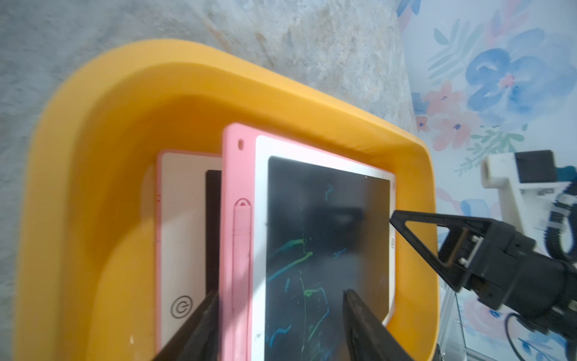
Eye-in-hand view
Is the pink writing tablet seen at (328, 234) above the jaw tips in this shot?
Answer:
Yes.
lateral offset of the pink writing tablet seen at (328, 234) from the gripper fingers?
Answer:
Measured sideways from the fingers, the position of the pink writing tablet seen at (328, 234) is 3.3cm right.
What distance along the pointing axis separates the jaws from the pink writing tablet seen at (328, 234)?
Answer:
Ignoring sideways offset, the pink writing tablet seen at (328, 234) is ahead of the fingertips along the gripper's axis by 5.5cm.
